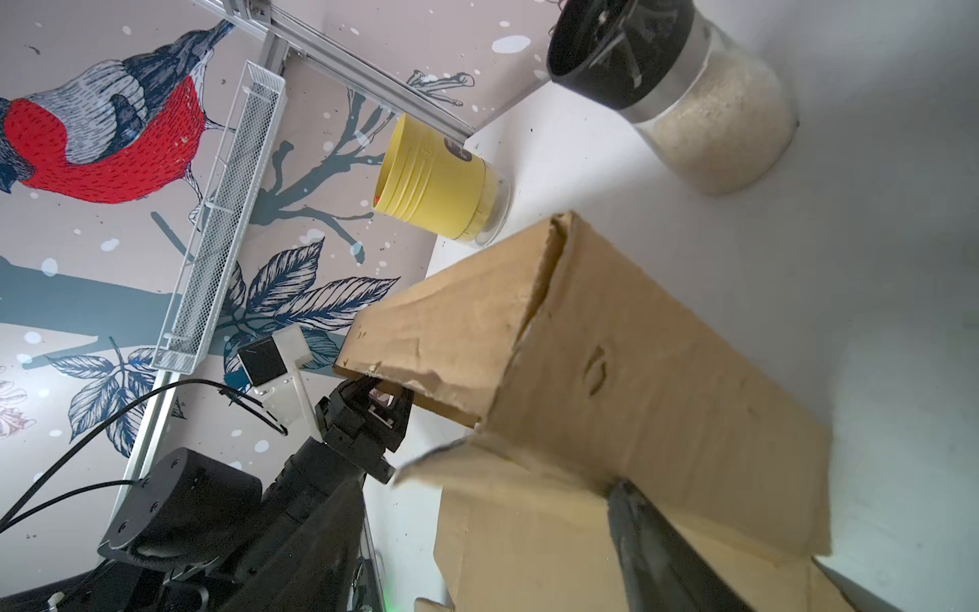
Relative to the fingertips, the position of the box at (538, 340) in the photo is higher.
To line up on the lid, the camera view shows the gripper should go up.
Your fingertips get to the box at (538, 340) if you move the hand 13 mm right, 44 mm up and 5 mm forward.
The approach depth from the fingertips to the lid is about 104 mm.
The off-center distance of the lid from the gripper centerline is 54 mm right.
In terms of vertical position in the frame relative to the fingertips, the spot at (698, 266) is further up.
